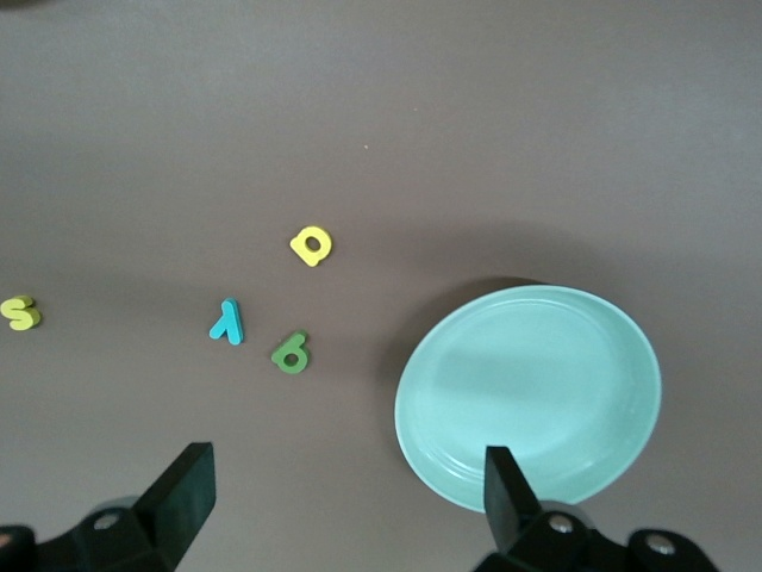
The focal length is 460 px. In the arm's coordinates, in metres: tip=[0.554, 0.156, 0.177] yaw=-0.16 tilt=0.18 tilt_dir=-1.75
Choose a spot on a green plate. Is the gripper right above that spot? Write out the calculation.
Green plate: pixel (529, 392)
Spot straight below the gripper: (367, 296)
Offset right in the image ~ 0.127 m
Offset up in the image ~ -0.081 m
Image right, in the arm's axes = (cos(yaw), sin(yaw)) = (cos(-0.16), sin(-0.16)) = (0.987, -0.159)
Image up, in the arm's axes = (-sin(yaw), cos(yaw)) = (0.159, 0.987)
Move = offset right * image right + offset up * image up = 0.127 * (0.987, -0.159) + (-0.081) * (0.159, 0.987) = (0.112, -0.100) m
New position = tip + move = (0.554, 0.156) + (0.112, -0.100) = (0.666, 0.056) m
Length of the move = sqrt(0.112**2 + (-0.100)**2) = 0.150 m
Lined up (within 0.02 m)? 0.150 >= 0.02, so no
